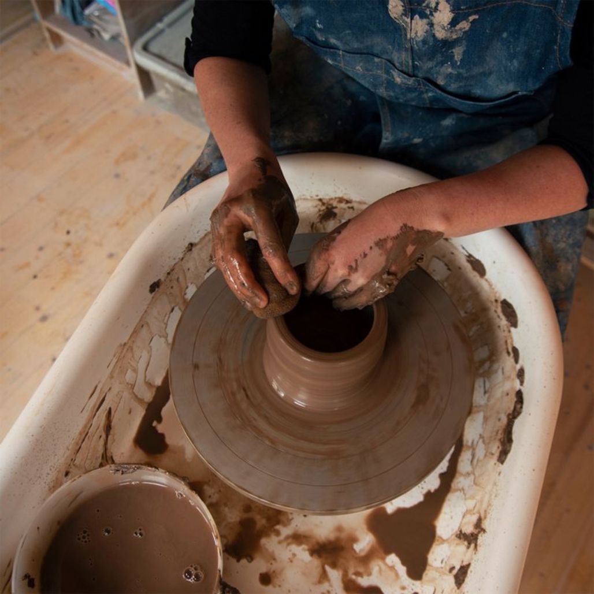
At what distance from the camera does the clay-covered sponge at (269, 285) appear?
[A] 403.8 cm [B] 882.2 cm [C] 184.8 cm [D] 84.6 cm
D
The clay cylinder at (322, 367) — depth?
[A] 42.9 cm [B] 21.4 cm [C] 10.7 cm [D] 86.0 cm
D
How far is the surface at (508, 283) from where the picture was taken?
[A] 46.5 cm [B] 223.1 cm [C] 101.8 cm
C
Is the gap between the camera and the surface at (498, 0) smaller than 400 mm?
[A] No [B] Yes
A
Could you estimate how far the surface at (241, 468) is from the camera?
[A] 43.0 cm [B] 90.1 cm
B
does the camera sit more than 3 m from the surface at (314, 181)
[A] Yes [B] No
B
